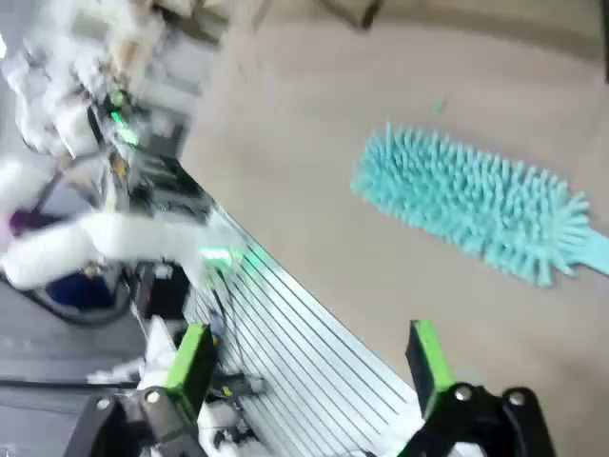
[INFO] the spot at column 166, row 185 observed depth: 229.3 cm
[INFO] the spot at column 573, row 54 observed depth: 26.6 cm
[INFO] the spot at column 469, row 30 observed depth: 36.8 cm
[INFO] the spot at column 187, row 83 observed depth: 246.8 cm
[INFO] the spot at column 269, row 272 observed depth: 84.4 cm
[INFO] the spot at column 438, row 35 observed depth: 40.4 cm
